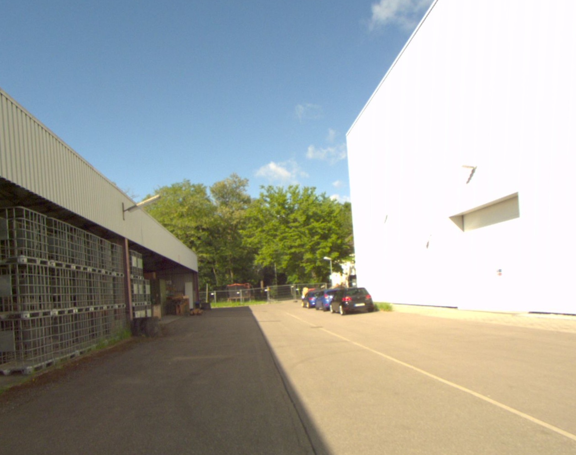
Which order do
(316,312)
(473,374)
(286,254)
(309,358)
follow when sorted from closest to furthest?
1. (473,374)
2. (309,358)
3. (316,312)
4. (286,254)

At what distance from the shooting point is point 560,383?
6906mm

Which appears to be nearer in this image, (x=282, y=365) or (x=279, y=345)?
(x=282, y=365)

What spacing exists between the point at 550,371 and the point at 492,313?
38.4ft

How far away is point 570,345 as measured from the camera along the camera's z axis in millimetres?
10021

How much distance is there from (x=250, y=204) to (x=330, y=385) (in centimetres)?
5601

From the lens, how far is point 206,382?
291 inches

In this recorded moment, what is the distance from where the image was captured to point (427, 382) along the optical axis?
24.1 feet

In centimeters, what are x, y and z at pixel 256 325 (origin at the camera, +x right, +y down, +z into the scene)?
(-163, 476, 1979)

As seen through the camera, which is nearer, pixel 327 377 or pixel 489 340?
pixel 327 377

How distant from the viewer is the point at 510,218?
18.0m

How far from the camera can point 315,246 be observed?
54505 mm

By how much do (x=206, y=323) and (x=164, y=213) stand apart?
3206 cm

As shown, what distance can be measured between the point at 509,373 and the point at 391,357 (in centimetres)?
279

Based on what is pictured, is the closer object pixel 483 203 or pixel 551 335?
pixel 551 335

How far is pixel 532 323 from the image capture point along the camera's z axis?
561 inches

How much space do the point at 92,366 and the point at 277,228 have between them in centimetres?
4472

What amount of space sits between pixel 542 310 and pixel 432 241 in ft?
27.5

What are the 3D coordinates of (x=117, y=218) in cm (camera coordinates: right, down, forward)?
(-626, -36, 1465)

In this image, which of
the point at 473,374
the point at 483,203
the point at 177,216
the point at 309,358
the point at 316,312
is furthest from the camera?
the point at 177,216

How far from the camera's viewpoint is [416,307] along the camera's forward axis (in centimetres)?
2480

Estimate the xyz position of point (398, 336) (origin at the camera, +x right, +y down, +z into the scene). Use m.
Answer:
(3.42, 3.52, 13.53)

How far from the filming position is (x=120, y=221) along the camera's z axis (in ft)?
49.3
